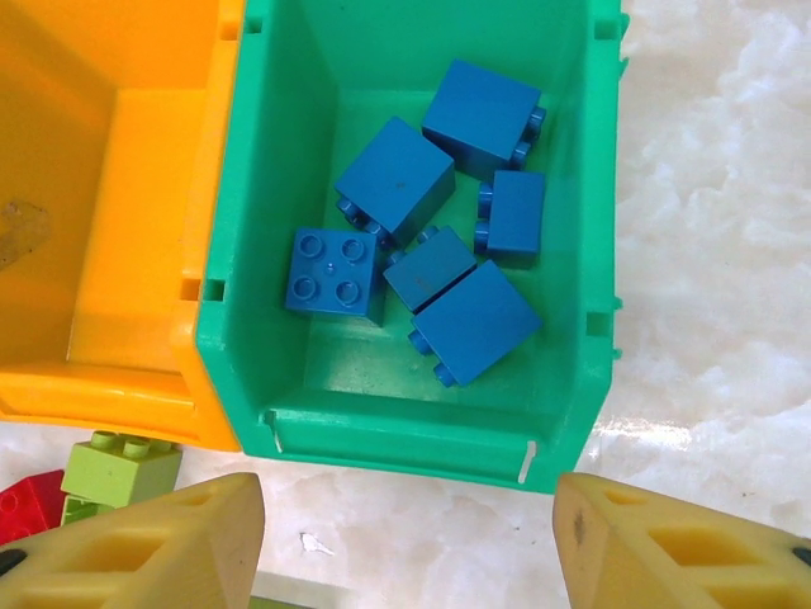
Someone faces the lens and wants the small blue plastic brick at x=483, y=317. Starting from the red lego at x=32, y=504, which way should they reach, their right or left? Left.
Scanning the photo from its right edge to its left, does the centre come after or before the red lego at x=32, y=504? Before.
Is the orange bin at x=117, y=88 less or more of a hazard to an arm working on the left side of the view than to one on the right? More.
